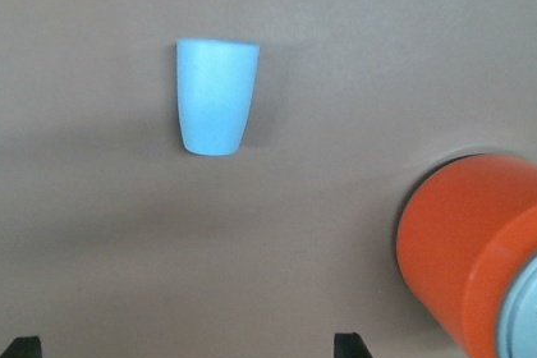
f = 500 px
Question: Okay, and how long is the light-blue cup? Tell me briefly.
Answer: 0.110 m or so.

Question: Judging by the image, how wide do you think the light-blue cup is? Tell me briefly.
Answer: Something like 0.068 m.

Question: What's the distance from my viewpoint to the light-blue cup? Tell me briefly.
Answer: Around 0.436 m.

